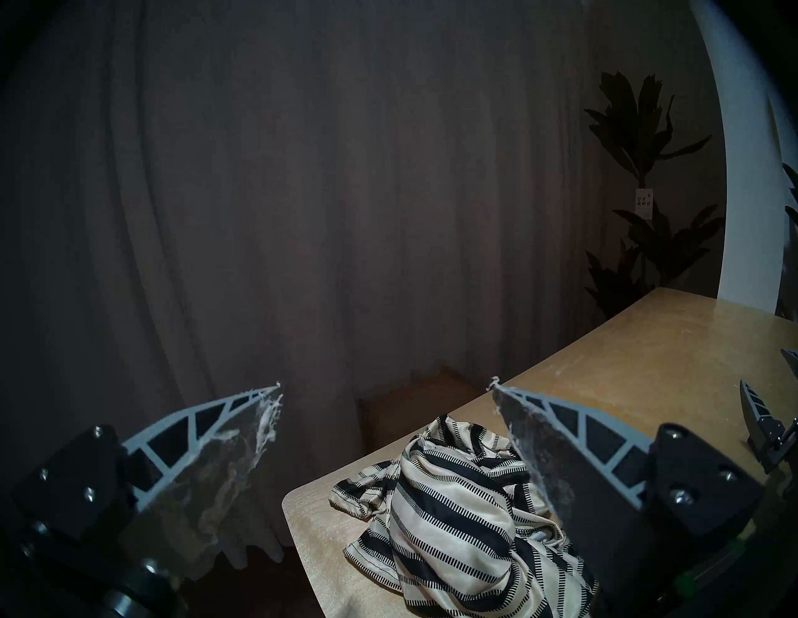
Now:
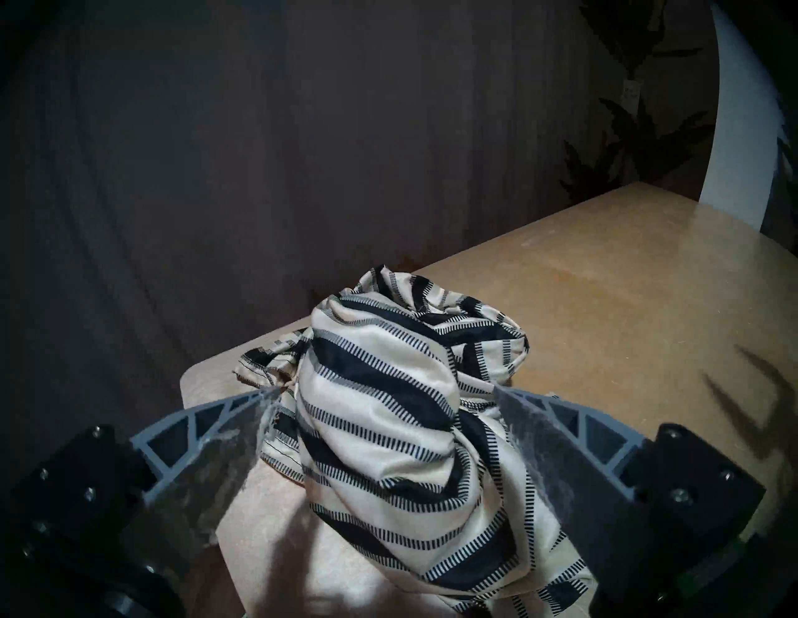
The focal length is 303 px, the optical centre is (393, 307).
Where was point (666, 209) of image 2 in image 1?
[685, 317]
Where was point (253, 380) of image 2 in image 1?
[345, 507]
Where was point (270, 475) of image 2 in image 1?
[369, 584]
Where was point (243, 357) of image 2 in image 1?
[336, 487]
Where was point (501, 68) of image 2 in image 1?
[522, 199]
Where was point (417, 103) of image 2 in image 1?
[452, 239]
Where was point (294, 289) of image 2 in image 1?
[345, 402]
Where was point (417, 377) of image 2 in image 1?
[487, 519]
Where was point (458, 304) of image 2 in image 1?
[508, 449]
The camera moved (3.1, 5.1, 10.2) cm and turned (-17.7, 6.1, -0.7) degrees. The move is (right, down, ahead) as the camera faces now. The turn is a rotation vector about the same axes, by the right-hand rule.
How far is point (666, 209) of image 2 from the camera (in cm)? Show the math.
Same point in image 1: (685, 317)
Lens distortion: too large to triangulate
Estimated depth ≈ 61.2 cm
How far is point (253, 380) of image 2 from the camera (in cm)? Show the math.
Same point in image 1: (345, 507)
Lens distortion: too large to triangulate
Estimated depth ≈ 26.1 cm
